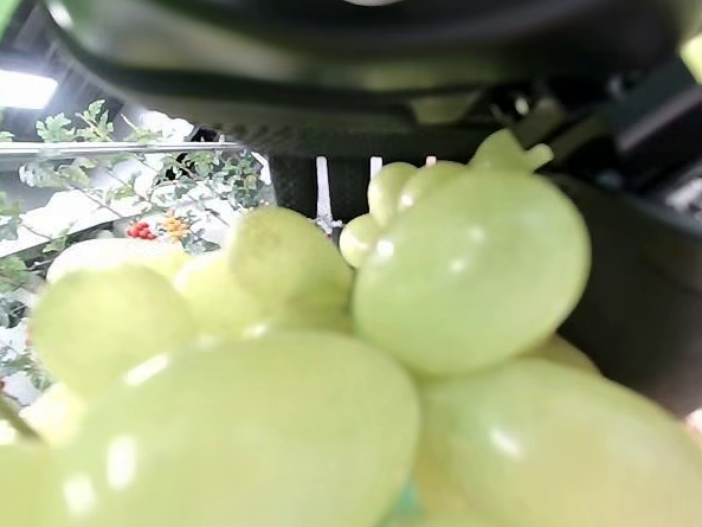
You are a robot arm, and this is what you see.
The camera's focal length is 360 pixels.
- Is distance camera to the point at (406, 19) smaller than 9.9 cm? Write 1 for yes and 0 for no.
= 1
- Does the point at (225, 349) fall at a range of less than 10 cm from the camera? Write 1 for yes and 0 for no.
= 1
- I'm wondering how far the point at (668, 198) is from the point at (225, 349). (Unit: cm) Just the number.
= 6.8
- What's the camera depth reading for the point at (668, 198)? (Unit: cm) Just the number.
= 5.0
- Work out how far the point at (618, 219) is from the camera's viewpoint. (Unit: cm) Just the number.
= 5.0
- How far from the camera would you say the point at (275, 462) is? (Unit: cm) Just the number.
= 4.4
